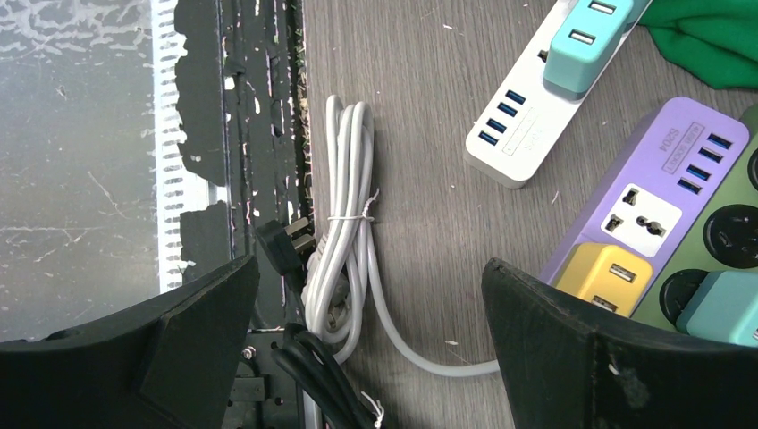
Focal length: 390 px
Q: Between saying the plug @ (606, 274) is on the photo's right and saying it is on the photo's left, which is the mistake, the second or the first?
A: The second.
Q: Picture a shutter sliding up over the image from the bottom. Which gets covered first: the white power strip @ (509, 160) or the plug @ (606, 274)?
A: The plug.
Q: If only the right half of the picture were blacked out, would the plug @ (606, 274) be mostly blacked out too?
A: Yes.
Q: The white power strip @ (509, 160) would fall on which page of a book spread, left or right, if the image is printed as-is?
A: Right.
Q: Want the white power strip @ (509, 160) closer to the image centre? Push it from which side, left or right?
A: Right.
